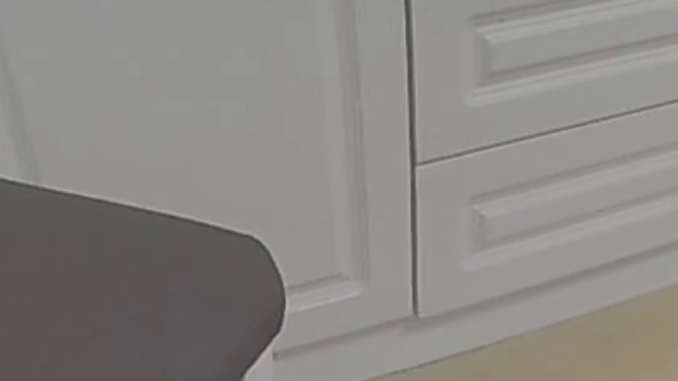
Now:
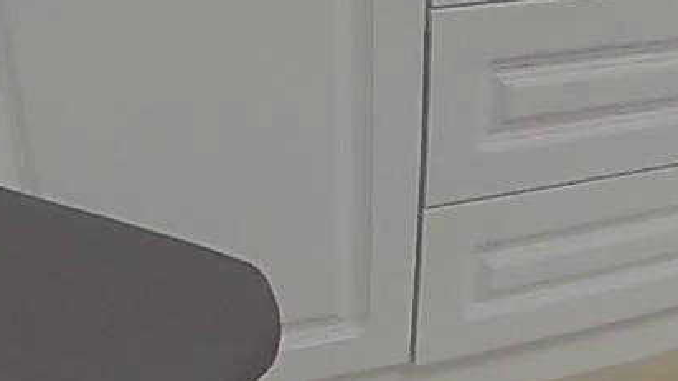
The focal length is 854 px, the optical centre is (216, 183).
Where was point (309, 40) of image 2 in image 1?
[292, 10]
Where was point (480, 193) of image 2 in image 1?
[470, 146]
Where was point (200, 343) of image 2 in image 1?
[207, 321]
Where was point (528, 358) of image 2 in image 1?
[528, 303]
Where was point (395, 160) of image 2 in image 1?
[384, 121]
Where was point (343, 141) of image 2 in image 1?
[333, 105]
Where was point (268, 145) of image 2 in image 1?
[259, 115]
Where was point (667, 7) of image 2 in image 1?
out of view
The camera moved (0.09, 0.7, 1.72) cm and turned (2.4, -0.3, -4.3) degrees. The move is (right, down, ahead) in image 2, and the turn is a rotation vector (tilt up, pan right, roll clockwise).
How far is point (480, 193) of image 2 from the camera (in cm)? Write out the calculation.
Match in image 1: (470, 146)
Lens distortion: too large to triangulate
Depth ≈ 75.5 cm
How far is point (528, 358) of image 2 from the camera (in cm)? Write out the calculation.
Match in image 1: (528, 303)
Lens distortion: too large to triangulate
Depth ≈ 87.7 cm
